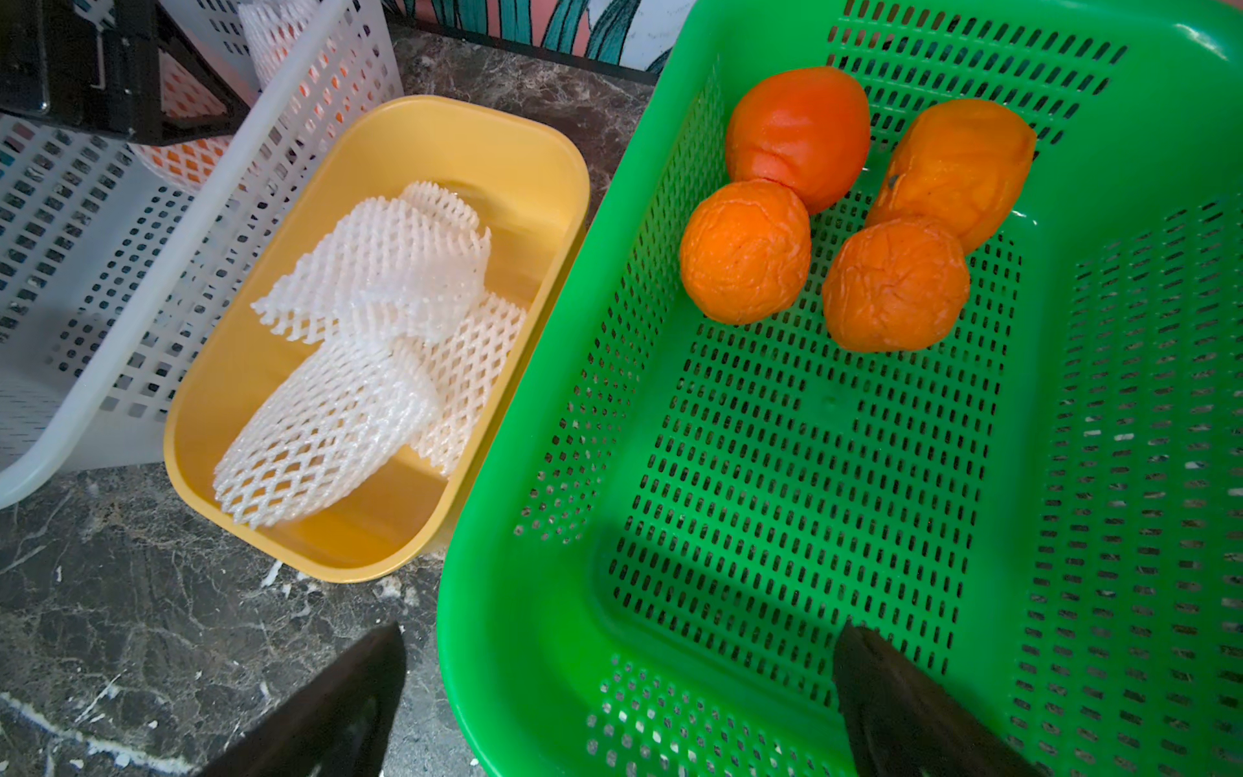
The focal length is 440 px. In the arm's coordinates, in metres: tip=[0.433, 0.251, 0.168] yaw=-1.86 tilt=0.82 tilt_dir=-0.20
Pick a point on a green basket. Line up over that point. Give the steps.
Green basket: pixel (735, 489)
Spot straight below the gripper: (643, 605)
Offset right in the image ~ 0.051 m
Offset up in the image ~ 0.056 m
Image right, in the arm's axes = (cos(yaw), sin(yaw)) = (cos(-1.86), sin(-1.86)) = (-0.285, -0.958)
Image up, in the arm's axes = (-sin(yaw), cos(yaw)) = (0.958, -0.285)
Move = offset right * image right + offset up * image up = 0.051 * (-0.285, -0.958) + 0.056 * (0.958, -0.285) = (0.039, -0.065) m
Target = tip + move = (0.433, 0.251) + (0.039, -0.065) = (0.472, 0.186) m
Length of the move = sqrt(0.039**2 + (-0.065)**2) = 0.076 m
Lined up to begin with (within 0.02 m)? 0.076 >= 0.02, so no
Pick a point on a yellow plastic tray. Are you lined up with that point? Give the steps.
Yellow plastic tray: pixel (515, 168)
Spot straight below the gripper: (643, 605)
Offset right in the image ~ -0.073 m
Offset up in the image ~ 0.232 m
Image right, in the arm's axes = (cos(yaw), sin(yaw)) = (cos(-1.86), sin(-1.86)) = (-0.285, -0.958)
Image up, in the arm's axes = (-sin(yaw), cos(yaw)) = (0.958, -0.285)
Move = offset right * image right + offset up * image up = -0.073 * (-0.285, -0.958) + 0.232 * (0.958, -0.285) = (0.243, 0.004) m
Target = tip + move = (0.433, 0.251) + (0.243, 0.004) = (0.676, 0.255) m
Length of the move = sqrt(0.243**2 + 0.004**2) = 0.243 m
Lined up (within 0.02 m)? 0.243 >= 0.02, so no
